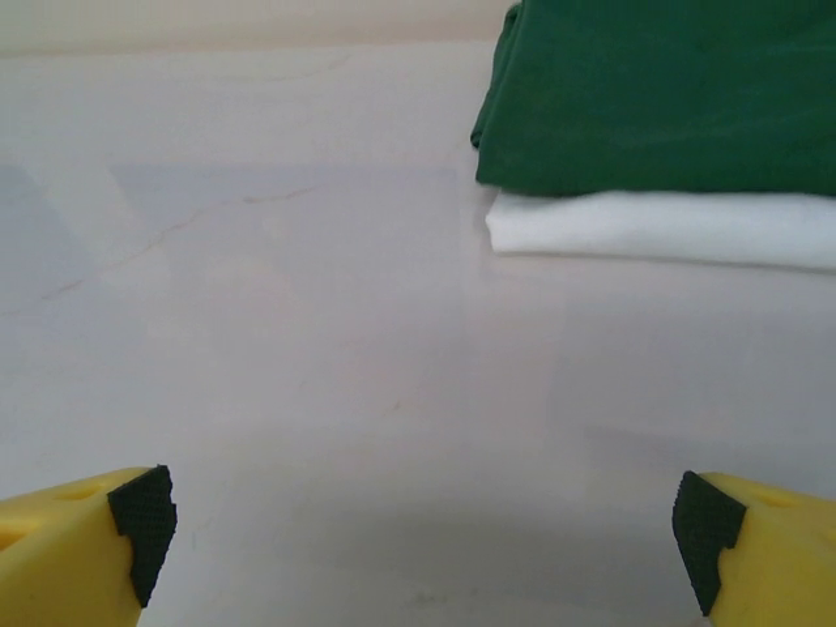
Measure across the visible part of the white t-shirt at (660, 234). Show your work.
True size ≈ 2.7 cm
Edges: (659, 257), (663, 192)
Apparent size = √((663 − 659)² + (257 − 192)²) = 65 px
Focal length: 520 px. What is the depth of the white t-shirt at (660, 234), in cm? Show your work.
Distance = focal length × true size ÷ apparent size = 520 × 2.7 ÷ 65 = 21.6 cm
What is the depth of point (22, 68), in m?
0.480
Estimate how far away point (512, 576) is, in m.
0.137
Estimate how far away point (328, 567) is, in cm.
14.3
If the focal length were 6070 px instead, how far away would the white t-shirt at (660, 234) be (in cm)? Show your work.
Distance = focal length × true size ÷ apparent size = 6070 × 2.7 ÷ 65 = 252.1 cm
